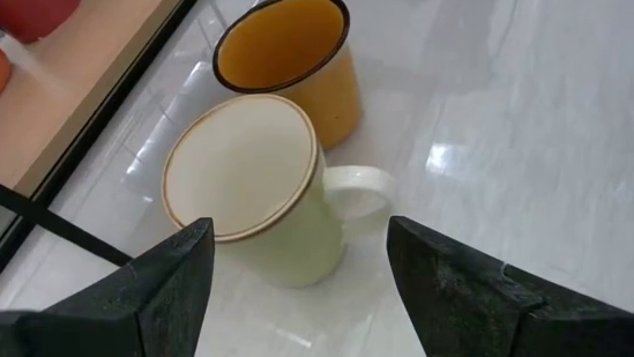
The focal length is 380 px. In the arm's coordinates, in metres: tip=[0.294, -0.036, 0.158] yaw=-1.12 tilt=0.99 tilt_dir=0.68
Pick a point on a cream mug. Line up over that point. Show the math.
Cream mug: at (241, 171)
Where the gripper would land: (367, 346)
Offset right in the image ≈ -0.045 m
Offset up in the image ≈ 0.074 m
Image right, in the arm's axes = (cos(yaw), sin(yaw)) = (cos(-1.12), sin(-1.12)) = (0.436, -0.900)
Image up, in the arm's axes = (-sin(yaw), cos(yaw)) = (0.900, 0.436)
Move = offset right · image right + offset up · image up = -0.045 · (0.436, -0.900) + 0.074 · (0.900, 0.436) = (0.047, 0.073) m
Goal = tip + move = (0.294, -0.036) + (0.047, 0.073) = (0.341, 0.037) m
Length of the move = √(0.047² + 0.073²) = 0.087 m
Lined up before moving (within 0.02 m)? 0.087 ≥ 0.02, so no
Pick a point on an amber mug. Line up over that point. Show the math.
Amber mug: at (288, 50)
Where the gripper would land: (367, 346)
Offset right in the image ≈ -0.031 m
Offset up in the image ≈ 0.248 m
Image right, in the arm's axes = (cos(yaw), sin(yaw)) = (cos(-1.12), sin(-1.12)) = (0.436, -0.900)
Image up, in the arm's axes = (-sin(yaw), cos(yaw)) = (0.900, 0.436)
Move = offset right · image right + offset up · image up = -0.031 · (0.436, -0.900) + 0.248 · (0.900, 0.436) = (0.210, 0.136) m
Goal = tip + move = (0.294, -0.036) + (0.210, 0.136) = (0.504, 0.100) m
Length of the move = √(0.210² + 0.136²) = 0.250 m
Lined up before moving (within 0.02 m)? 0.250 ≥ 0.02, so no
